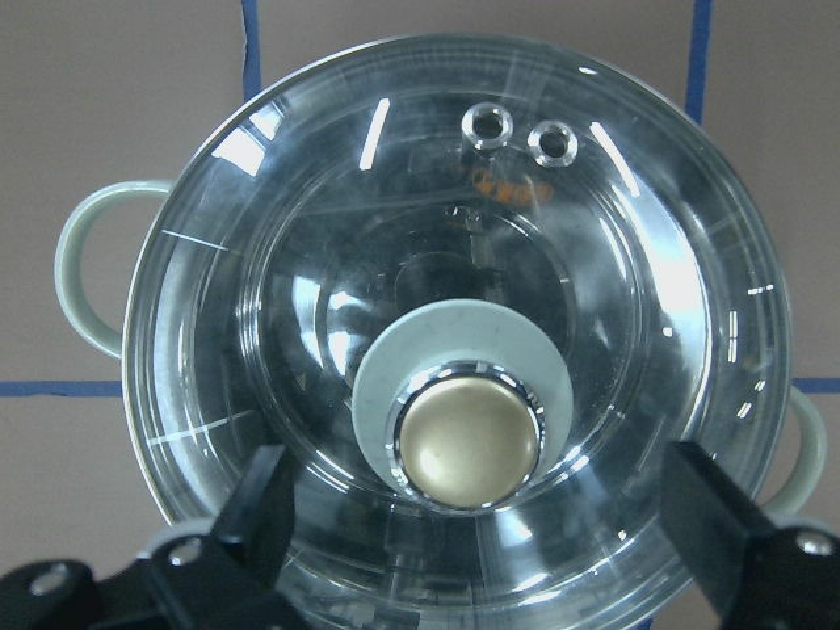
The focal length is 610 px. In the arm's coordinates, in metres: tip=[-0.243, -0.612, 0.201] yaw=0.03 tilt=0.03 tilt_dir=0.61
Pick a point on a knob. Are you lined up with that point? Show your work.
Knob: pixel (470, 439)
Going straight down, the gripper lands at: (474, 459)
Gap right in the picture ≈ -0.001 m
Gap up in the picture ≈ 0.006 m
Picture right, in the arm's axes = (cos(yaw), sin(yaw)) = (cos(0.03), sin(0.03)) = (1.000, 0.030)
Picture up, in the arm's axes = (-sin(yaw), cos(yaw)) = (-0.030, 1.000)
Move = gap right × picture right + gap up × picture up = -0.001 × (1.000, 0.030) + 0.006 × (-0.030, 1.000) = (-0.001, 0.006) m
Target = tip + move = (-0.243, -0.612) + (-0.001, 0.006) = (-0.244, -0.606) m
Distance to move = √((-0.001)² + 0.006²) = 0.006 m
Lined up (within 0.02 m)? 0.006 < 0.02, so yes
